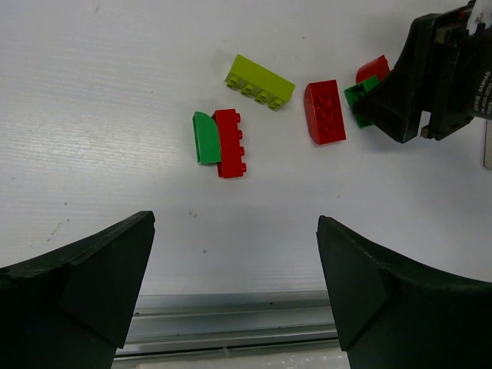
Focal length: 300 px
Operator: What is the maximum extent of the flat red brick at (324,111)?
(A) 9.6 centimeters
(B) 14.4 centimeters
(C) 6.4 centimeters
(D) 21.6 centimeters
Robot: (C) 6.4 centimeters
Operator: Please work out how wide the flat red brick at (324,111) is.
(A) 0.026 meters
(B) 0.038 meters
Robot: (B) 0.038 meters
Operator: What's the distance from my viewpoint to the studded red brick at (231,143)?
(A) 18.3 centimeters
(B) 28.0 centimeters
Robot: (B) 28.0 centimeters
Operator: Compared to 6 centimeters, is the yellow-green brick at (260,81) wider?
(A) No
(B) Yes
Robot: (A) No
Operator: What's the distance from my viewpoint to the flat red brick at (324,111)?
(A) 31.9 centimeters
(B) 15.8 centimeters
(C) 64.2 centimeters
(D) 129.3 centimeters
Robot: (A) 31.9 centimeters
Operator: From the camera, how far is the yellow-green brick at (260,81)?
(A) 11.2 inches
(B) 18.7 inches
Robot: (A) 11.2 inches
